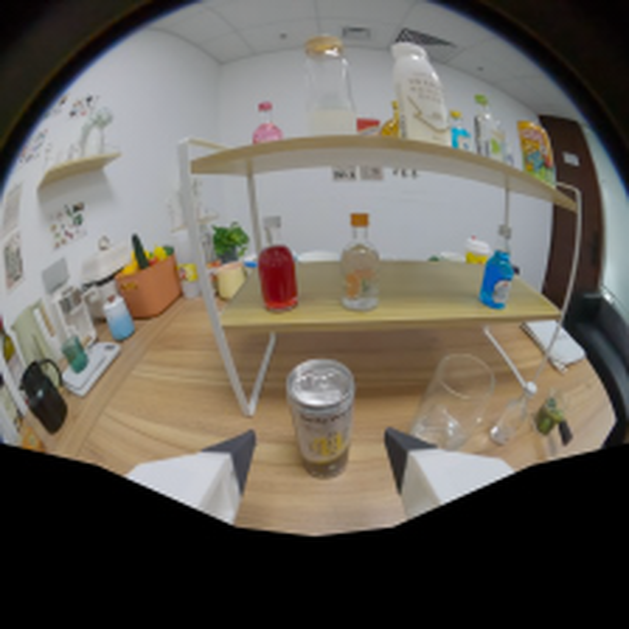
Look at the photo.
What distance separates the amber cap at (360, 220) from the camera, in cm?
I'd estimate 21.7 cm.
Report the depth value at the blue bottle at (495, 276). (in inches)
Roughly 8.7 in from the viewpoint.
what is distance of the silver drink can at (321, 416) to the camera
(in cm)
Around 17.4 cm.
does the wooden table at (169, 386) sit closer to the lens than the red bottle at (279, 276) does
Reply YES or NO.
NO
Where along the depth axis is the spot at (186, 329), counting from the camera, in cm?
I'd estimate 55.1 cm.
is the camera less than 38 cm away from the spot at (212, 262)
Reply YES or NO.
NO
